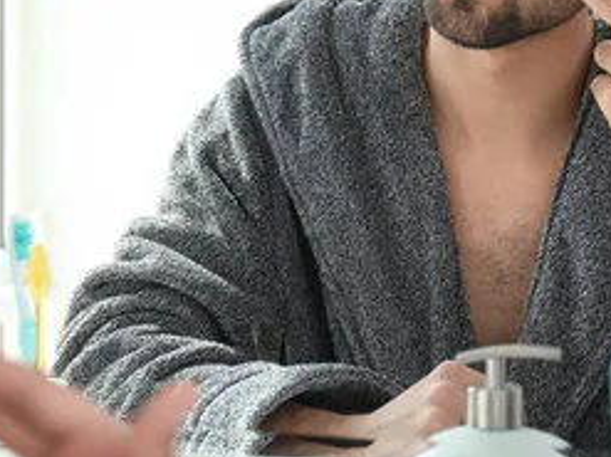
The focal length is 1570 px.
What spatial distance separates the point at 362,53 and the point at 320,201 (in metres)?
0.09

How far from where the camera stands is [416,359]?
911 millimetres

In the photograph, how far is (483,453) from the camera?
90 cm

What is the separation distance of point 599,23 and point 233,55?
9.2 inches

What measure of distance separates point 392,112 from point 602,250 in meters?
0.15

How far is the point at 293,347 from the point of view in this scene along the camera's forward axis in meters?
0.94

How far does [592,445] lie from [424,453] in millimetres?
99

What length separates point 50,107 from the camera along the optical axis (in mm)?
1012

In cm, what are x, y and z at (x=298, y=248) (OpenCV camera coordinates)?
(0, 1, 95)

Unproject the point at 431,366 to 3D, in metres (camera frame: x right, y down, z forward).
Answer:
(0.07, 0.08, 0.91)

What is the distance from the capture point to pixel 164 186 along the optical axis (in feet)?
3.20

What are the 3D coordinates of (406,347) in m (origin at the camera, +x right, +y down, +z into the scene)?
(0.06, 0.07, 0.91)

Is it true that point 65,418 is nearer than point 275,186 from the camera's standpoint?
Yes

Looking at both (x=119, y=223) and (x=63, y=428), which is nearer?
(x=63, y=428)

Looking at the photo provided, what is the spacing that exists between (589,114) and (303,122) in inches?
7.1

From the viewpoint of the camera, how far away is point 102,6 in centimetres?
100

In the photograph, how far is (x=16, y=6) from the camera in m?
1.01

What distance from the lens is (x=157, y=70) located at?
98 centimetres

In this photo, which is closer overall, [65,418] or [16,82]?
[65,418]

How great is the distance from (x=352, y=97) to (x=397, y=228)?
0.29 ft

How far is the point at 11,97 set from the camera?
1.02 metres
